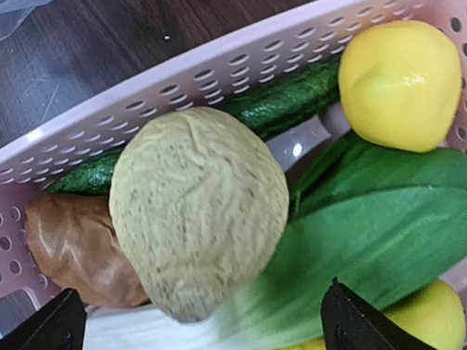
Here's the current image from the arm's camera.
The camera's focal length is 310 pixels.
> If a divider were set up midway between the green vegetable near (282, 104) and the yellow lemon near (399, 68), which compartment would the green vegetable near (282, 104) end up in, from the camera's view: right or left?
Left.
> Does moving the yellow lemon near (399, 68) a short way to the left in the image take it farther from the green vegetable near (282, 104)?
No.
